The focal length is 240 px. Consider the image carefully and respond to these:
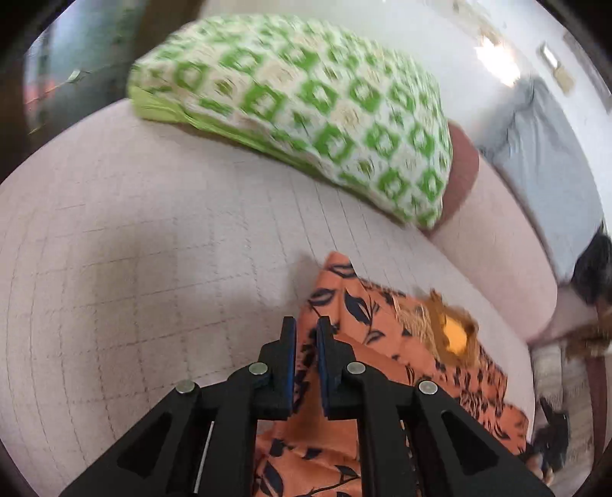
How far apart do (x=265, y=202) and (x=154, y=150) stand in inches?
6.14

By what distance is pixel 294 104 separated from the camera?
0.222 m

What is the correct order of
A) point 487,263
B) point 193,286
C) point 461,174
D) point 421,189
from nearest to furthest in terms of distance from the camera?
point 193,286
point 421,189
point 461,174
point 487,263

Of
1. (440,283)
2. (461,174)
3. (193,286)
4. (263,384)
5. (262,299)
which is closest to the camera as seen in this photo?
(263,384)

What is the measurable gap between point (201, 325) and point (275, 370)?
10.0cm

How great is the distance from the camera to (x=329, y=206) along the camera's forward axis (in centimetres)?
29.9

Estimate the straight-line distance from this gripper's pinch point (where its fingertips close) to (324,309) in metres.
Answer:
0.032

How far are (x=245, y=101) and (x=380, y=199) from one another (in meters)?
0.231

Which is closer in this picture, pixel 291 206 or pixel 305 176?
pixel 291 206

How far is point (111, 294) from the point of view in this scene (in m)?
0.128

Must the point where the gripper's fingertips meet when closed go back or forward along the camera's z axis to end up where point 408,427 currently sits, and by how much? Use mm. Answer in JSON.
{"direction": "back", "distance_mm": 73}

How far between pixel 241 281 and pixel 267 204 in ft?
0.332

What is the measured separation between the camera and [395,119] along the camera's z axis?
0.246 meters

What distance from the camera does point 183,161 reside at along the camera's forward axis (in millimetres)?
227

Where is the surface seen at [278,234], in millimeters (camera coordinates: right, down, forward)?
(-27, -29, 234)

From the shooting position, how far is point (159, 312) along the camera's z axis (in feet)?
0.467

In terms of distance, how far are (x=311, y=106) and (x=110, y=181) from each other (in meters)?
0.235

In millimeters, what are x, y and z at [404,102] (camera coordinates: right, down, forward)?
(134, -217, 243)

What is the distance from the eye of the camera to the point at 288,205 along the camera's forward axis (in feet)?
0.865

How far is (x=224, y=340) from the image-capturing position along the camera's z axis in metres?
0.156

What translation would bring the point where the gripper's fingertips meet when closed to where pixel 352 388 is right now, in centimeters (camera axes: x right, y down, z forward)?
(1.6, 0.8, -6.1)

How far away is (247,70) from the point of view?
0.190 meters

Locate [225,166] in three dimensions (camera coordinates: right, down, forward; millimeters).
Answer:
(-96, -115, 252)

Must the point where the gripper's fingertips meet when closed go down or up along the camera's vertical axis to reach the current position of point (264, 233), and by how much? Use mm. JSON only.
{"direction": "up", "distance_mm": 63}

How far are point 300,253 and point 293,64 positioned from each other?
222 millimetres

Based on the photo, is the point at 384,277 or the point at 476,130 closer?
the point at 384,277
